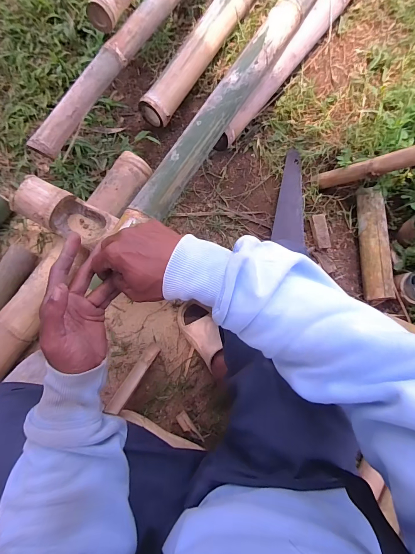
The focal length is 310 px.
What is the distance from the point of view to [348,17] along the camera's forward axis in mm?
824

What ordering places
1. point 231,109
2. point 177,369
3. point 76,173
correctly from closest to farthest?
1. point 231,109
2. point 177,369
3. point 76,173

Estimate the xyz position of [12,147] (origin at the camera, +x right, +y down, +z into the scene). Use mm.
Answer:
(-518, -342, 814)

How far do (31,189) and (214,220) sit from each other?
0.42 meters

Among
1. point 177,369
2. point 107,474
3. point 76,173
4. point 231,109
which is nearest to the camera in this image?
point 107,474

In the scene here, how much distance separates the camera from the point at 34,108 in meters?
0.82

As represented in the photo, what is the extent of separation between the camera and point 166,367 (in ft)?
2.41

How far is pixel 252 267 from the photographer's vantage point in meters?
0.29

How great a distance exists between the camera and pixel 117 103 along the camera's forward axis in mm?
858

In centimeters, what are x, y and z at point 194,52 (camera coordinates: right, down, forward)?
(-3.3, -56.3, 77.0)

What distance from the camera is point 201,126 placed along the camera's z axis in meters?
0.62

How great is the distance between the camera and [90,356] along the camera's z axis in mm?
339

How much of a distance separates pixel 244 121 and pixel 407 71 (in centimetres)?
43.4

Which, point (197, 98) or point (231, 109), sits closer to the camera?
point (231, 109)

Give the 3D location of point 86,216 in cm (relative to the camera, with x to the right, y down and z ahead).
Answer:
(-27.5, -13.8, 69.6)

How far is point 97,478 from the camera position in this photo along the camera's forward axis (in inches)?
13.34

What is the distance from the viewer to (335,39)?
32.05 inches

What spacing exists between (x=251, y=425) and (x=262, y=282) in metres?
0.21

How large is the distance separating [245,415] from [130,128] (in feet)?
2.62

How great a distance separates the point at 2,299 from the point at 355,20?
1.14m

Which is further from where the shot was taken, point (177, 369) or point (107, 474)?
point (177, 369)

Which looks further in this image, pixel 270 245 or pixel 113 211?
pixel 113 211

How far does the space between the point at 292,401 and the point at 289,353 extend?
0.385 feet
